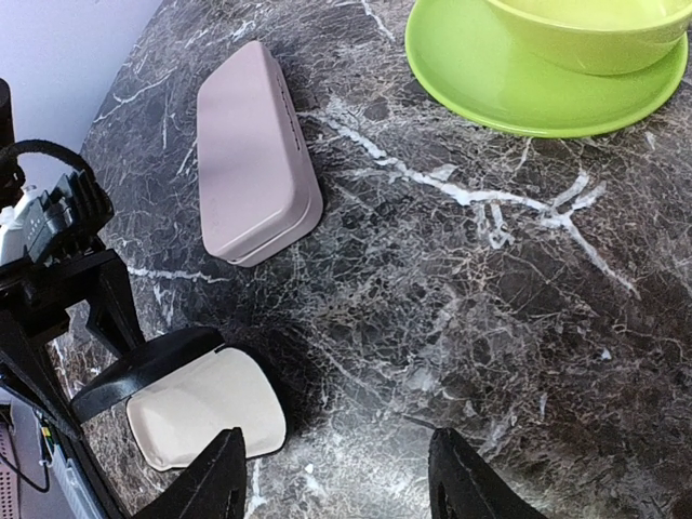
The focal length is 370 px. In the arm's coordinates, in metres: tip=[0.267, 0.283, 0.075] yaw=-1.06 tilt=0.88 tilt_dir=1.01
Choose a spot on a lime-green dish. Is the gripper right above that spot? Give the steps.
Lime-green dish: at (465, 58)
Where the gripper would land: (416, 418)
Offset right in the image ≈ 0.047 m
Offset up in the image ≈ 0.172 m
Image right, in the arm's axes = (cos(yaw), sin(yaw)) = (cos(-1.06), sin(-1.06)) = (0.489, -0.872)
Image up, in the arm's axes = (-sin(yaw), cos(yaw)) = (0.872, 0.489)
Move = offset right × image right + offset up × image up = 0.047 × (0.489, -0.872) + 0.172 × (0.872, 0.489) = (0.173, 0.043) m
New position = tip + move = (0.267, 0.283) + (0.173, 0.043) = (0.440, 0.326) m
Distance to move = √(0.173² + 0.043²) = 0.178 m
Lined up (within 0.02 m)? 0.178 ≥ 0.02, so no
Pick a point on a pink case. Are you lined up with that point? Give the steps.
Pink case: at (261, 197)
Where the gripper would land: (416, 418)
Offset right in the image ≈ -0.065 m
Offset up in the image ≈ 0.107 m
Image right, in the arm's axes = (cos(yaw), sin(yaw)) = (cos(-1.06), sin(-1.06)) = (0.489, -0.872)
Image up, in the arm's axes = (-sin(yaw), cos(yaw)) = (0.872, 0.489)
Move = offset right × image right + offset up × image up = -0.065 × (0.489, -0.872) + 0.107 × (0.872, 0.489) = (0.062, 0.109) m
New position = tip + move = (0.267, 0.283) + (0.062, 0.109) = (0.329, 0.392) m
Distance to move = √(0.062² + 0.109²) = 0.125 m
Lined up (within 0.02 m)? 0.125 ≥ 0.02, so no
